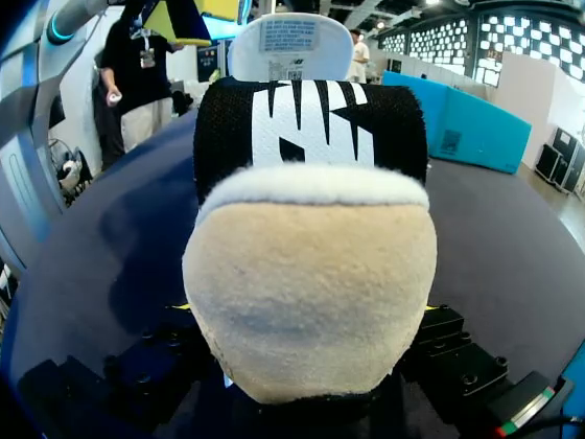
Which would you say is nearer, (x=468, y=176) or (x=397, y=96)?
(x=397, y=96)

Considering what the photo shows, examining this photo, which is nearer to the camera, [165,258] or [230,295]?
[230,295]

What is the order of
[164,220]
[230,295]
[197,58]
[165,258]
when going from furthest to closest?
[197,58] > [164,220] > [165,258] > [230,295]

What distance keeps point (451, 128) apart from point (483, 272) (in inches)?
11.08

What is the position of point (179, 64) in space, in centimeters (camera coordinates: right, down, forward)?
(-232.4, -304.1, 313.4)

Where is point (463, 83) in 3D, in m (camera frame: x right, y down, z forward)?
(4.598, -3.746, 3.753)

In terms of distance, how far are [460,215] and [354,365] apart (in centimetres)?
25.1

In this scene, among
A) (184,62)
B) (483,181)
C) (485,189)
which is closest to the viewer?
(485,189)

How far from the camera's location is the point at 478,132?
28.4 centimetres

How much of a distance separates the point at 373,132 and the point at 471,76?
712.1cm

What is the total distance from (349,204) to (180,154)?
384mm

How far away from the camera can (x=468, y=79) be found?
363.6 cm

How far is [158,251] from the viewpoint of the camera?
17.6 centimetres

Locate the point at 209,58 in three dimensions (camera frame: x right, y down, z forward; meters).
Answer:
(-1.917, -3.541, 3.656)

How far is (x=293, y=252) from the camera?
1.77 inches

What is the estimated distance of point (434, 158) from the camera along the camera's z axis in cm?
33.6

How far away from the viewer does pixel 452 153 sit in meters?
0.324

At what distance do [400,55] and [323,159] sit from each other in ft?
22.084

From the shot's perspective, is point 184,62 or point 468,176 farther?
point 184,62

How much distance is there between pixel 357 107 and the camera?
4.9cm

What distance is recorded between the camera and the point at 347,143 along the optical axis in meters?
0.050

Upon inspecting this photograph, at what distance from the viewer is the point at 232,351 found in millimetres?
50

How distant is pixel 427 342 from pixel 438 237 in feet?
0.533
